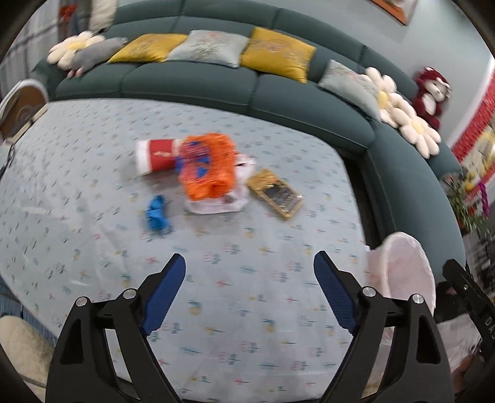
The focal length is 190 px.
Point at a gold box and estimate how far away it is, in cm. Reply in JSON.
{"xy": [275, 193], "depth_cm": 31.7}
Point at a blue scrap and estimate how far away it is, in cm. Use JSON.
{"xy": [157, 213], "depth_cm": 23.8}
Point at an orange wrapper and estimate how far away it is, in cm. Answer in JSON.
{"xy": [207, 168], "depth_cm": 27.2}
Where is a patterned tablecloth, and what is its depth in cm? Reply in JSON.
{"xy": [247, 279], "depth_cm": 23.5}
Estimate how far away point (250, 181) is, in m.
0.319
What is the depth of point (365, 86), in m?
0.850
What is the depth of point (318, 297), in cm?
23.8
